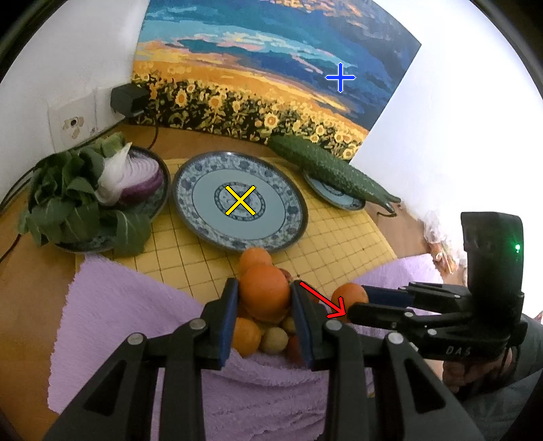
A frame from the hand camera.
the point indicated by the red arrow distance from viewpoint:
15.1 centimetres.
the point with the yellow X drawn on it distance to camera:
26.7 centimetres.
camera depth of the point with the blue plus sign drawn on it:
28.7 centimetres.
